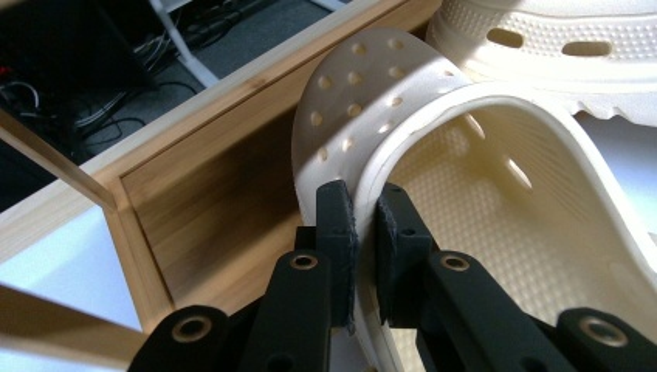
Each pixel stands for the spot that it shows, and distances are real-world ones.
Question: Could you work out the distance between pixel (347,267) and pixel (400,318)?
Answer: 1.8 cm.

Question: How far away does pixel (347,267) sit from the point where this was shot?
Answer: 8.1 cm.

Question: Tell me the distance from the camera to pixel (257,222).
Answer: 22.7 cm.

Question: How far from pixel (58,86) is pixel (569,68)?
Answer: 208.1 cm.

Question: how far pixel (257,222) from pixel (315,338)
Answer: 18.1 cm.

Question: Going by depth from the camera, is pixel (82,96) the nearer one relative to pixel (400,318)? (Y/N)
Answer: N.

